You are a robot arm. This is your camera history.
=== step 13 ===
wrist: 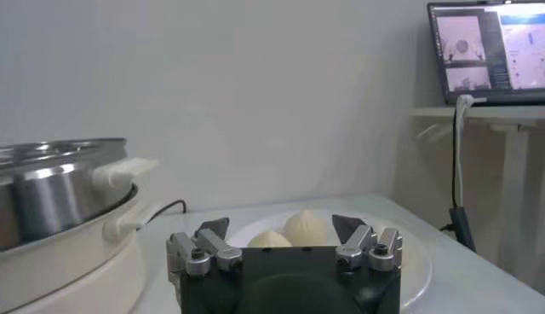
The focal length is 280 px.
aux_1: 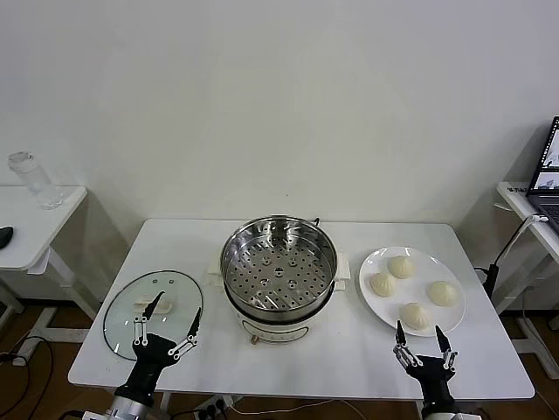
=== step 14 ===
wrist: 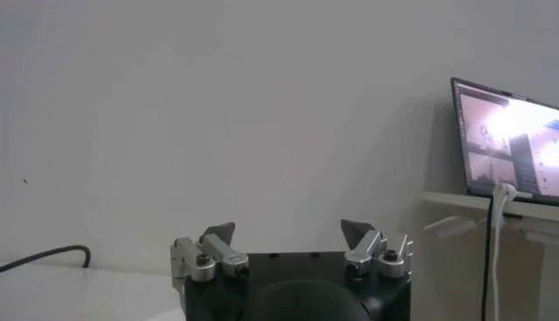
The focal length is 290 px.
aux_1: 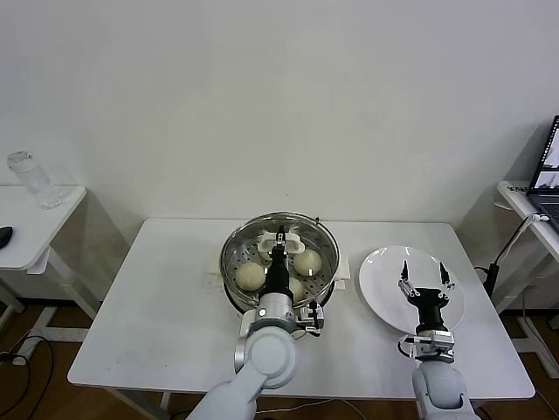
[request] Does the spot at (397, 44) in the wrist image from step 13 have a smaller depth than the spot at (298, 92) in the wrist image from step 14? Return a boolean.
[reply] False
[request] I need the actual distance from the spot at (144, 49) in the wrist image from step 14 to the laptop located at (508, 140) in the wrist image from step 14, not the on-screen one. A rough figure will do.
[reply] Around 747mm
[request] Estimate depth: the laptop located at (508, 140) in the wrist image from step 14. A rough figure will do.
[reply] Around 602mm
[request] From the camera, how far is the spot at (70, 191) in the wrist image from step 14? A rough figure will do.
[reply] Around 487mm
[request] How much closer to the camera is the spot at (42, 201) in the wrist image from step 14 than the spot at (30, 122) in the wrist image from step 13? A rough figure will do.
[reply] 171mm
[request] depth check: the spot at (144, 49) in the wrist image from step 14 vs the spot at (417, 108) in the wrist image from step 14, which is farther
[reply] The spot at (417, 108) in the wrist image from step 14
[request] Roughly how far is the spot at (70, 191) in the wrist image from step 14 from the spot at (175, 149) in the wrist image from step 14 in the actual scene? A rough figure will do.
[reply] Around 187mm
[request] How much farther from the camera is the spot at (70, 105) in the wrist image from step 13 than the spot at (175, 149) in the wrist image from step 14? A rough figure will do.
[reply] 124mm
